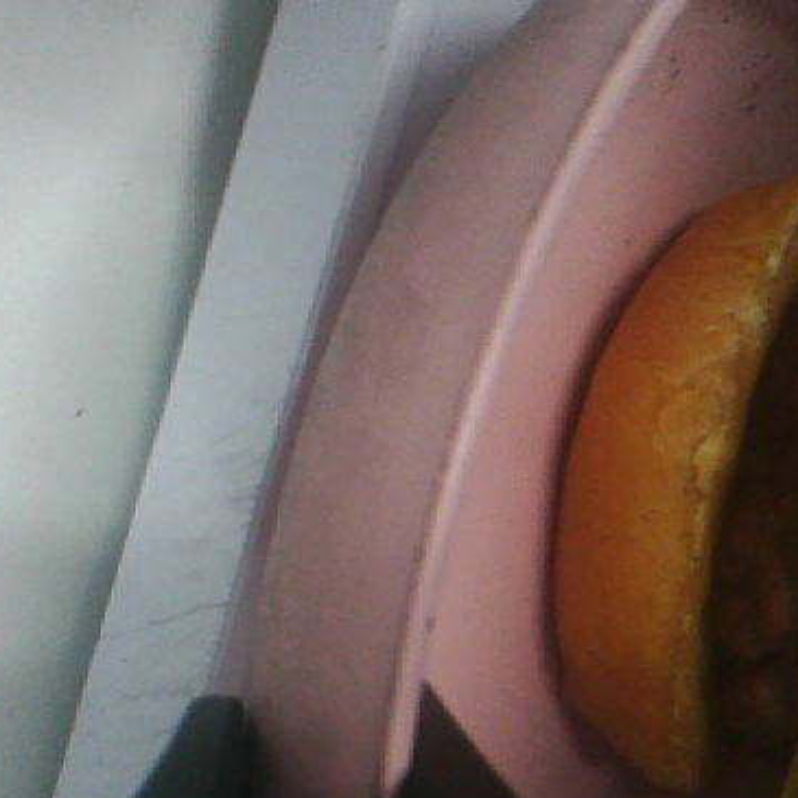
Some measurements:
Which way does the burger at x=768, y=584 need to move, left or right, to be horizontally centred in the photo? left
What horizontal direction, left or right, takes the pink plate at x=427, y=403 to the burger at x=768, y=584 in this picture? right
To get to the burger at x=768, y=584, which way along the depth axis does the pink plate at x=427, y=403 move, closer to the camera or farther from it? farther
